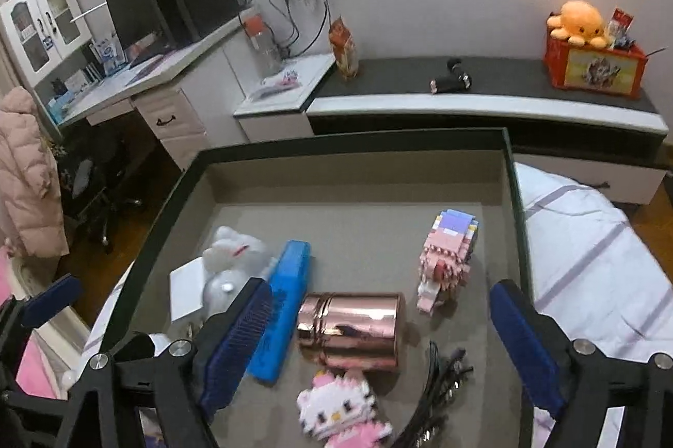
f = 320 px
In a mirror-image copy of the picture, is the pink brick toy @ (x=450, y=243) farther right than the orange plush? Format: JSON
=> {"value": "yes"}
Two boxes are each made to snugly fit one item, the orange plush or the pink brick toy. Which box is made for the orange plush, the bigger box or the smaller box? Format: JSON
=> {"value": "the bigger box"}
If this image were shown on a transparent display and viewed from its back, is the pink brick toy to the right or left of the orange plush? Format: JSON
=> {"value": "right"}
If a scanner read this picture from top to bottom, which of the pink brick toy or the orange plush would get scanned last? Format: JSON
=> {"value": "the pink brick toy"}
